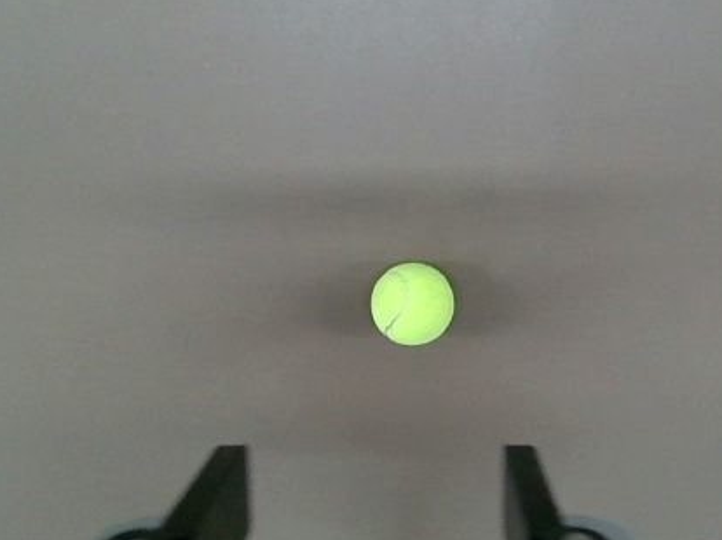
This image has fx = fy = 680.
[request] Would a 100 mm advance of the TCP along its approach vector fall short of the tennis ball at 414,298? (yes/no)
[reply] Yes
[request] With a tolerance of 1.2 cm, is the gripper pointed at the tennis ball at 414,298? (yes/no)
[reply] No
